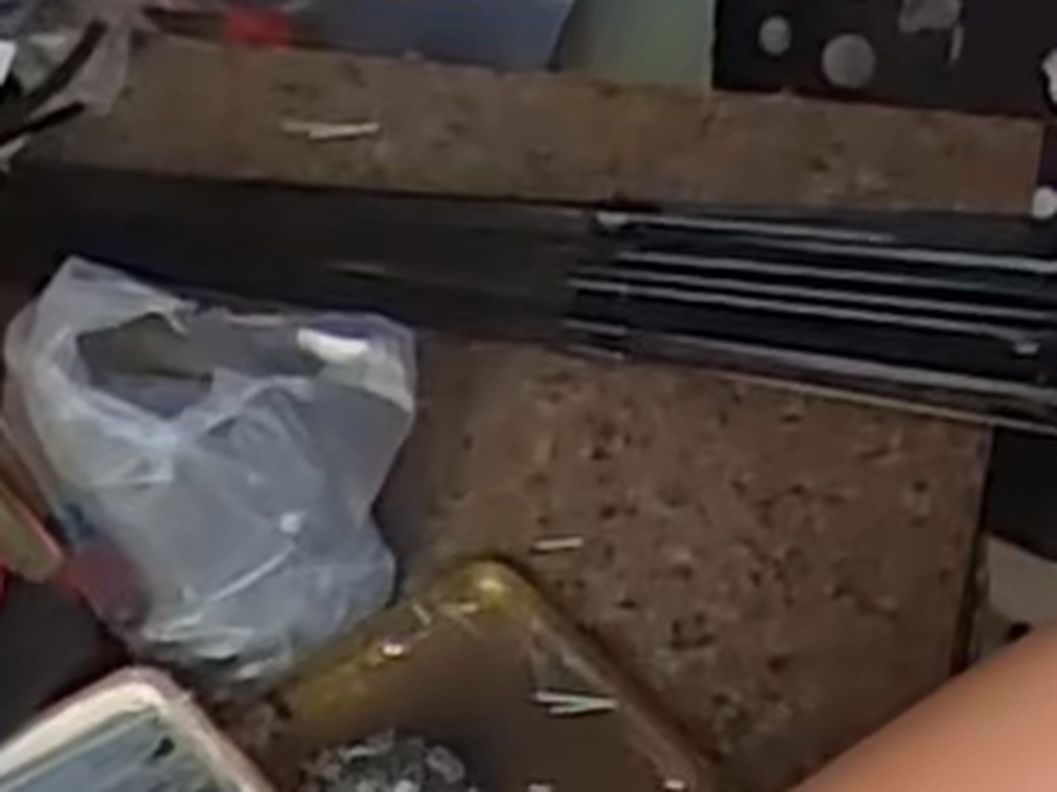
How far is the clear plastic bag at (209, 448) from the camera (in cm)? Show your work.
Endpoints: (211, 303), (211, 685)
True size ~ 11.0 cm
Size in the image = 685 - 303 = 382 px
Focal length ~ 2000 px
Distance from the camera = focal length * true size / size in the image = 2000 * 11.0 / 382 = 57.6 cm
